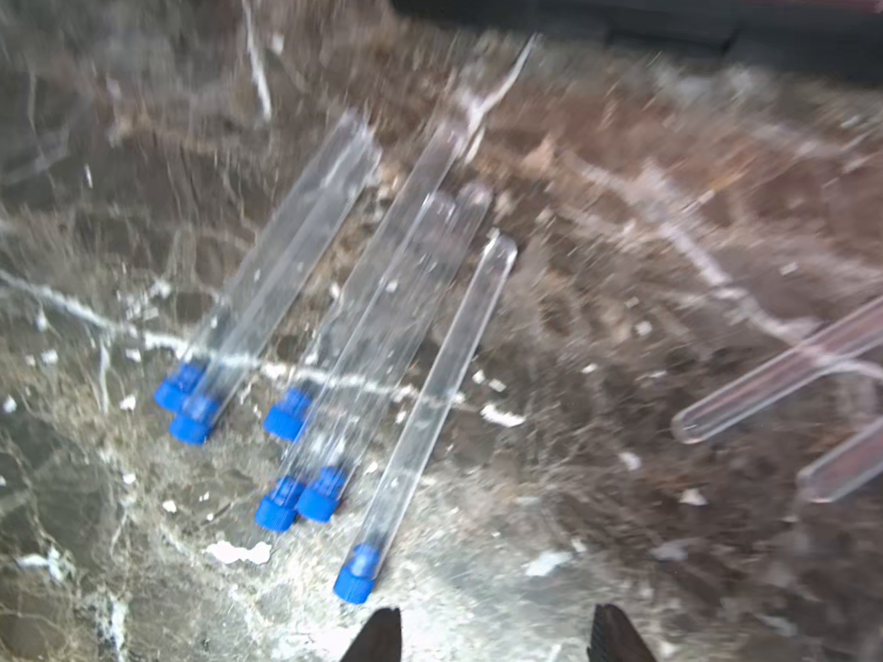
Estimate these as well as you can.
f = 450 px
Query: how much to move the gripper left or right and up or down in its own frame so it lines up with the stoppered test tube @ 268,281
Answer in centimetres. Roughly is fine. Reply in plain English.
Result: To line the gripper up with the stoppered test tube @ 268,281 in its own frame, it should move 11 cm to the left and 3 cm up.
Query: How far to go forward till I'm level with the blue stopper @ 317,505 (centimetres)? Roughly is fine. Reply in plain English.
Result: In the pointing direction, the distance still to close between the jaws and the blue stopper @ 317,505 is 9 cm.
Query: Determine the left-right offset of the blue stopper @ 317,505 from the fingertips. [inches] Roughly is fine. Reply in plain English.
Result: The side-to-side move that centers the gripper on the blue stopper @ 317,505 is 3 in to the left.
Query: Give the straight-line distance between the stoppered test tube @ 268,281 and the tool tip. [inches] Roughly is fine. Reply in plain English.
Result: The Euclidean distance from the gripper fingertips to the stoppered test tube @ 268,281 is 8 in.
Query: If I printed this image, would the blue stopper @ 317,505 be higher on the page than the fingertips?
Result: Yes.
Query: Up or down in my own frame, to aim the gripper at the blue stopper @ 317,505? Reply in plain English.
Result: For pointing at the blue stopper @ 317,505, the required vertical shift in the gripper frame is down.
